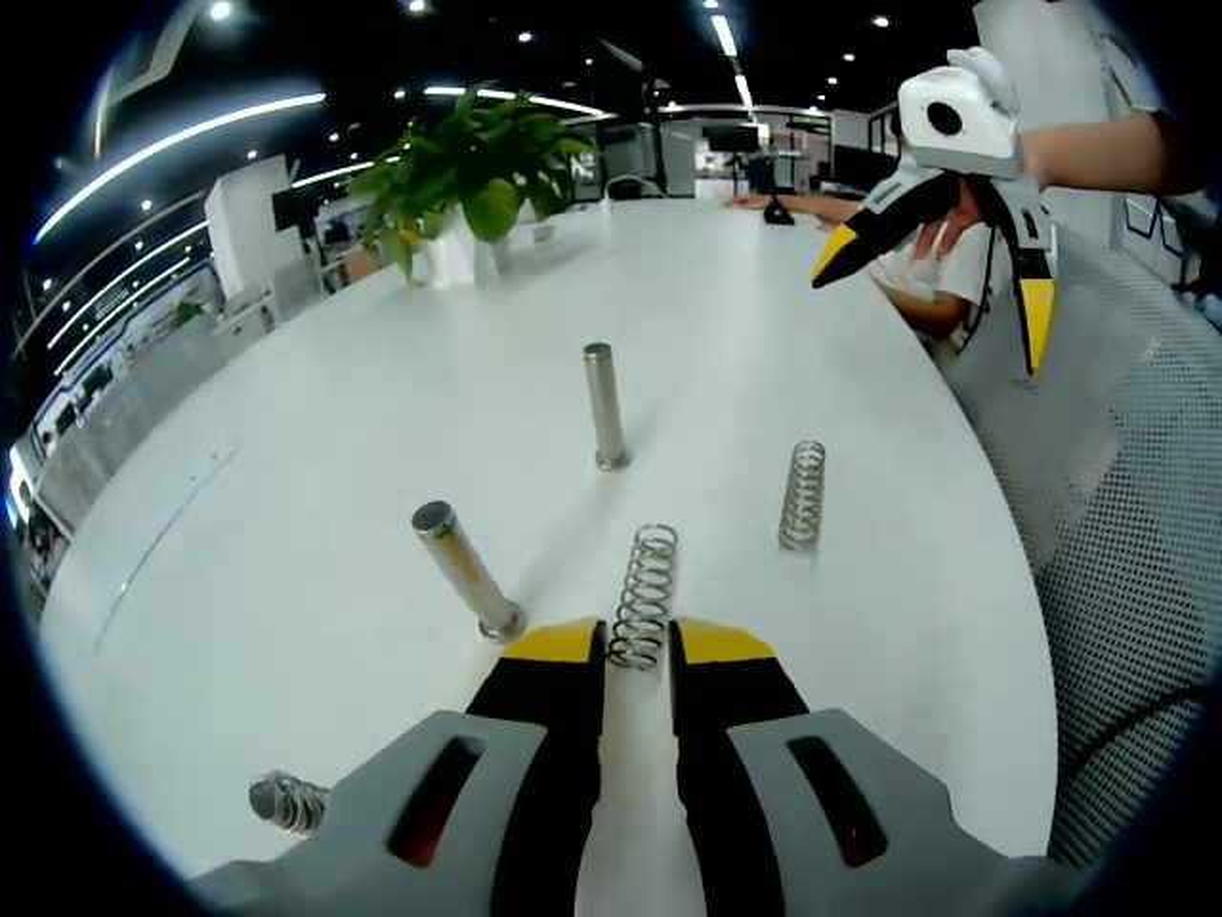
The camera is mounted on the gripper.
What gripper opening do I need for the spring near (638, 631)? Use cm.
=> Measured across, the spring near (638, 631) comes to 1.7 centimetres.
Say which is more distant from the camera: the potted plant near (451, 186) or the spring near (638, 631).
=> Between the potted plant near (451, 186) and the spring near (638, 631), the greater distance from the camera belongs to the potted plant.
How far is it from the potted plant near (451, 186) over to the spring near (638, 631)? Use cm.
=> Measured point to point, the potted plant near (451, 186) and the spring near (638, 631) are 51.6 centimetres apart.
